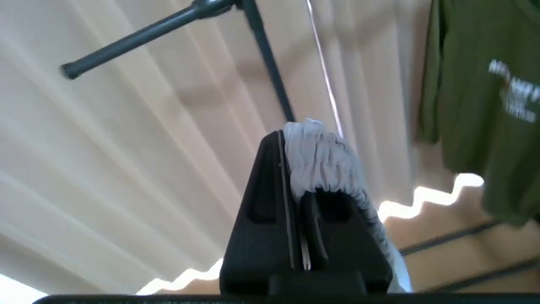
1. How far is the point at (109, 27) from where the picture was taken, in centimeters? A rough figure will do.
57 cm
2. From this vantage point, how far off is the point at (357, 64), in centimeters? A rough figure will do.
72 cm
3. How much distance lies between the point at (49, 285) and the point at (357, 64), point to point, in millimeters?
1474 mm
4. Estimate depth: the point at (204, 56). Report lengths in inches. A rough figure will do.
26 in
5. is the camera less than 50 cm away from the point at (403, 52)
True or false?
False
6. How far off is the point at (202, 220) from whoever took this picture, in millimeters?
1045 mm
